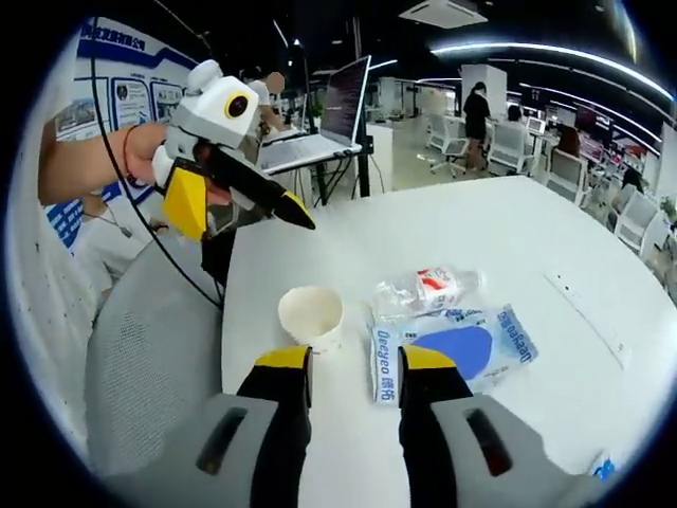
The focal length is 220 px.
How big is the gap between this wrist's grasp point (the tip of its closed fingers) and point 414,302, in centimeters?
15.6

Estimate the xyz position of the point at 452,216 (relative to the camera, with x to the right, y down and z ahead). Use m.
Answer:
(0.250, -0.073, 0.504)

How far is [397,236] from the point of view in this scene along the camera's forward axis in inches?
17.89

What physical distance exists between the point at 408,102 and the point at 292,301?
5.776 m

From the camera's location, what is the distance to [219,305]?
33.6 centimetres

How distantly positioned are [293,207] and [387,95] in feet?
18.591

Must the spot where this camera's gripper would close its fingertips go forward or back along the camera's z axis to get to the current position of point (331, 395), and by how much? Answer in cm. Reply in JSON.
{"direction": "forward", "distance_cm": 8.5}

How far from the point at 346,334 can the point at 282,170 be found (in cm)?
38.0

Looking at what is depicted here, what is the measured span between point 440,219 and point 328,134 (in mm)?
435

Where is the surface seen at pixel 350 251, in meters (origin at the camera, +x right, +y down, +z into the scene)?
(0.002, 0.010, 0.426)

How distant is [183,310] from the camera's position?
0.256 metres

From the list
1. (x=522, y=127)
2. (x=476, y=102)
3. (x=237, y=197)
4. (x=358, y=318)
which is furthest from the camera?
(x=476, y=102)

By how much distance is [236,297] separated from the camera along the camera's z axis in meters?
0.344

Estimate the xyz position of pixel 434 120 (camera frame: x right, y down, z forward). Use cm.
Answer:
(120.3, -179.9, 266.4)

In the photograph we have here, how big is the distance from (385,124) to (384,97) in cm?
70.0

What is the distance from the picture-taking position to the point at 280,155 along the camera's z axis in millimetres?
560

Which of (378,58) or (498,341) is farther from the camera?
(378,58)

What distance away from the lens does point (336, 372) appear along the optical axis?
0.237 metres

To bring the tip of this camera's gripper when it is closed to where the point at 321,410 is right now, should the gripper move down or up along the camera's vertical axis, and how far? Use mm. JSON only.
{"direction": "down", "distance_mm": 126}

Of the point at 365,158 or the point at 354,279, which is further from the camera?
the point at 365,158

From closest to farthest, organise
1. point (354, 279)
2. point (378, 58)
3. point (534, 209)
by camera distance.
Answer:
1. point (354, 279)
2. point (534, 209)
3. point (378, 58)

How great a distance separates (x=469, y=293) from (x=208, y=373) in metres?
0.403

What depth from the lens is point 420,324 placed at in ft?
0.892

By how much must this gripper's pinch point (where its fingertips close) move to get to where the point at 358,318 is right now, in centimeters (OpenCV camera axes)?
(0.0, 4.5, 17.4)

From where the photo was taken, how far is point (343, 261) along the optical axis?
40.3 cm

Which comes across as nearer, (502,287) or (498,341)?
(498,341)

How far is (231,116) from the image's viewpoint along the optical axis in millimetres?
159
